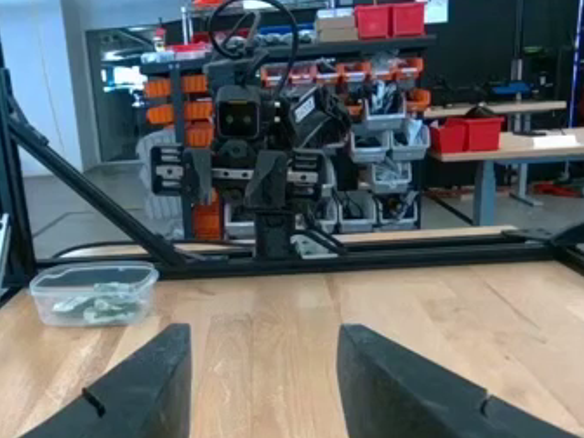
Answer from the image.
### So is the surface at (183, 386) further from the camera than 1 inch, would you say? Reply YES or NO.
YES

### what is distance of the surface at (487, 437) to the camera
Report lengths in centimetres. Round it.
7 centimetres from the camera.

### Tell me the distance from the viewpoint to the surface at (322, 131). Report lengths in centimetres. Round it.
Roughly 92 centimetres.

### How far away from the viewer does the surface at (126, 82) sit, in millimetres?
About 4816 millimetres.

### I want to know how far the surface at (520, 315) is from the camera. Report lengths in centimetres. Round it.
61 centimetres.

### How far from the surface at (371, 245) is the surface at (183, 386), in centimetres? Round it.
approx 74 centimetres

